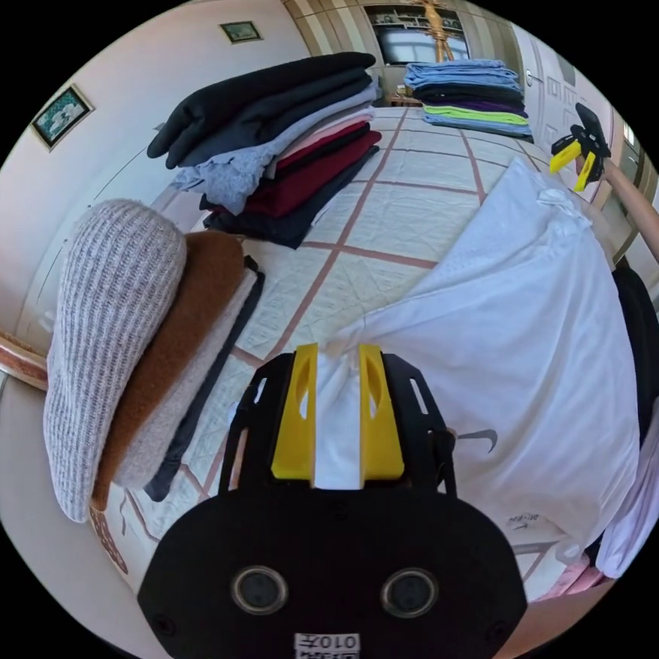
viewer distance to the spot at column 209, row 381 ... 10.0 inches
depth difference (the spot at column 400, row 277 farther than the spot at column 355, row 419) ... 2.2 inches
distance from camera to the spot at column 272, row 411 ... 3.1 inches
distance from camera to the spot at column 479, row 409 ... 6.8 inches
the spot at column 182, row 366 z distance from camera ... 8.3 inches
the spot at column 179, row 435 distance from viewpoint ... 8.8 inches
